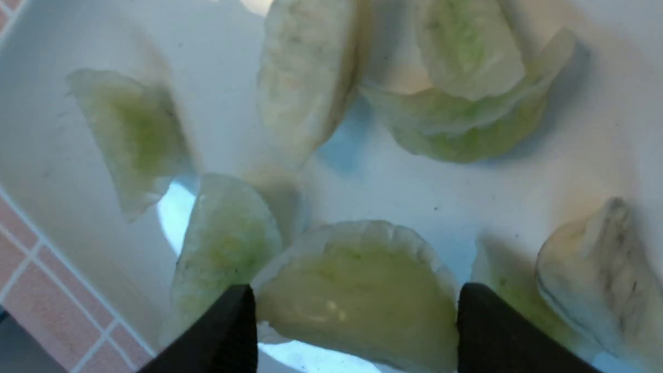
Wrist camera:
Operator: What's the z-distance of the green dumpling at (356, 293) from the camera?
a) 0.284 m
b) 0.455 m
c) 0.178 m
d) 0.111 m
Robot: d
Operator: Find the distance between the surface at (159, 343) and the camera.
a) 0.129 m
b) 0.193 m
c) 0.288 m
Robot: b
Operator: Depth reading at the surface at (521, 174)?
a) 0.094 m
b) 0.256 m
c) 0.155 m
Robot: c
